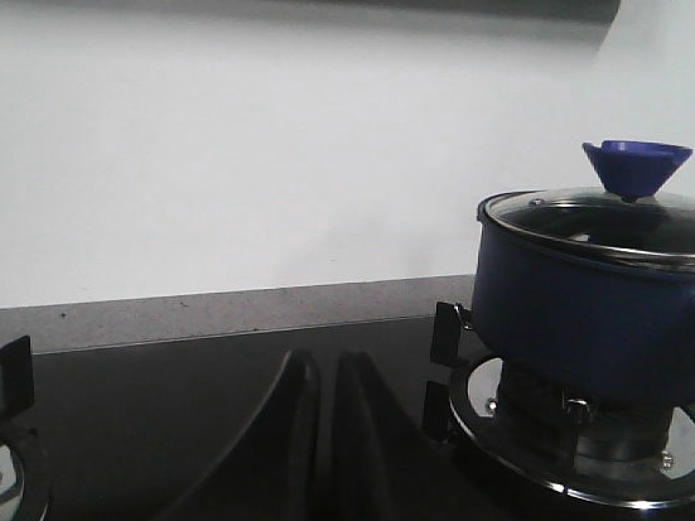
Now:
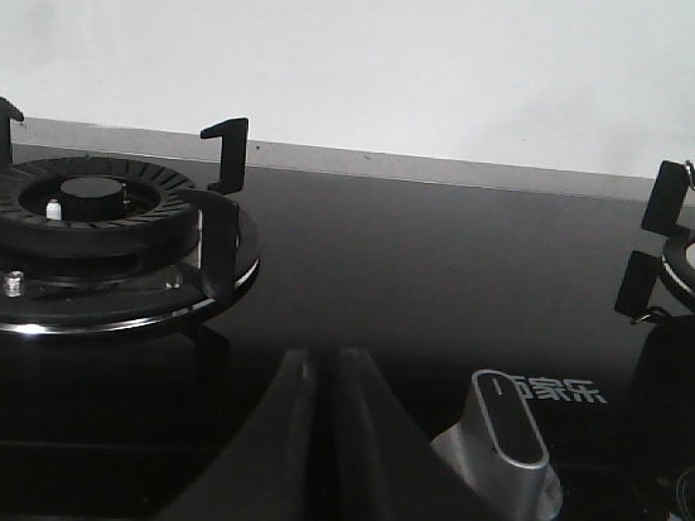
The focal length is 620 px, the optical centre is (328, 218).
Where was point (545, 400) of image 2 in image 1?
out of view
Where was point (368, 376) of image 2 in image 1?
on the gripper
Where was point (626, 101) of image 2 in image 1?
[415, 214]
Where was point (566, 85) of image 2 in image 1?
[362, 207]
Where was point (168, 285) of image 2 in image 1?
out of view
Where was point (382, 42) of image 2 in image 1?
[182, 192]
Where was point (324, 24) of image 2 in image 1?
[119, 183]
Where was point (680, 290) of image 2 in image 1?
[463, 431]
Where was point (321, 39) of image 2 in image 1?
[117, 197]
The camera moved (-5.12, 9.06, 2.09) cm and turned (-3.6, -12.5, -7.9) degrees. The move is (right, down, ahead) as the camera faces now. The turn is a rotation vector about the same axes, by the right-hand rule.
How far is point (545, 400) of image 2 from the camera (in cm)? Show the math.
In image 1: out of view, so can't triangulate
Estimated depth ≈ 26.1 cm
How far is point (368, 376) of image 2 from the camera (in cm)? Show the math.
In image 1: it moves with the camera, so can't triangulate
Estimated depth ≈ 10.0 cm
